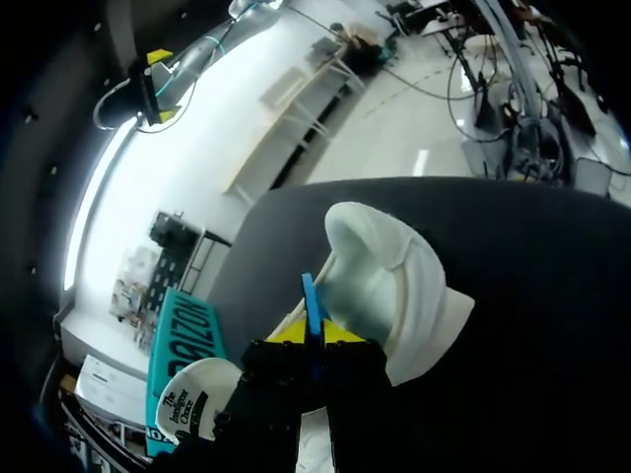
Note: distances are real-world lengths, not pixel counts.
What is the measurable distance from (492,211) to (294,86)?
12.036 feet

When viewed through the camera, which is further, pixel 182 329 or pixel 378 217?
pixel 182 329

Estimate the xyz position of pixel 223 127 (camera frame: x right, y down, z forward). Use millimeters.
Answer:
(-1290, -1584, 2373)

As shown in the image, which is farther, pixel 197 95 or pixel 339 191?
pixel 197 95

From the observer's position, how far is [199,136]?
223.6cm

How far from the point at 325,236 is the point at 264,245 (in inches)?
8.32

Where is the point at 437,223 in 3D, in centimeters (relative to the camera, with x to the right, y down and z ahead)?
(11.9, -1.8, 18.0)

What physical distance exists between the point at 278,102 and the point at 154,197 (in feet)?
7.479

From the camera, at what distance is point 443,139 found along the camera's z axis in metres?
1.148

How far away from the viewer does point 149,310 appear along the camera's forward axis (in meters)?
2.105

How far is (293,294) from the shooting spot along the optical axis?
11.85 inches

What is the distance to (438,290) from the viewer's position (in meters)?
0.093

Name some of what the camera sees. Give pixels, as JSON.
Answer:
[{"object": "blue insole", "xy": [311, 299]}]

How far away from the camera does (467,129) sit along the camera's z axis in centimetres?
60.7

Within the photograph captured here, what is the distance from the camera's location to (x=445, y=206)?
180 millimetres

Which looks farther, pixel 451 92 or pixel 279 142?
pixel 279 142

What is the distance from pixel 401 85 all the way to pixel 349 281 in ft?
9.519

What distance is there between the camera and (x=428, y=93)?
1478 mm
